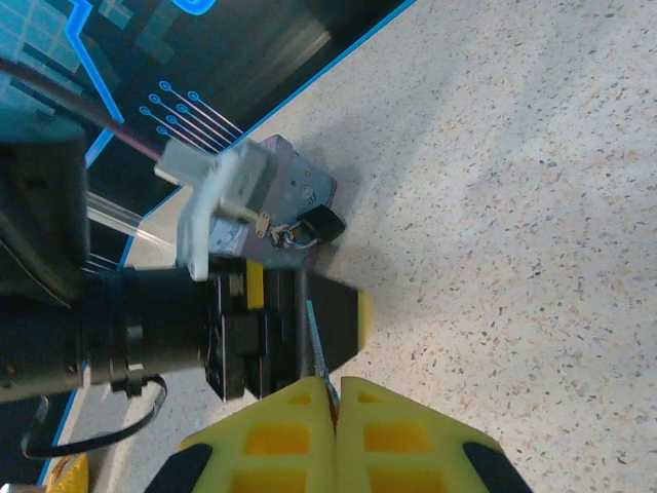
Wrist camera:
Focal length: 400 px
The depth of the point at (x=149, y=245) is 30 in.
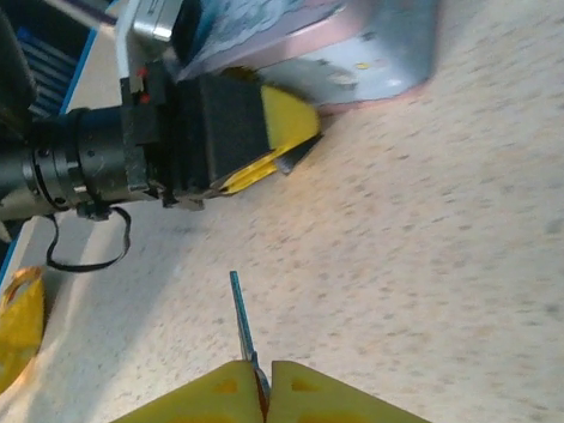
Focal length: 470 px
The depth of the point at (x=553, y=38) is 8 in.
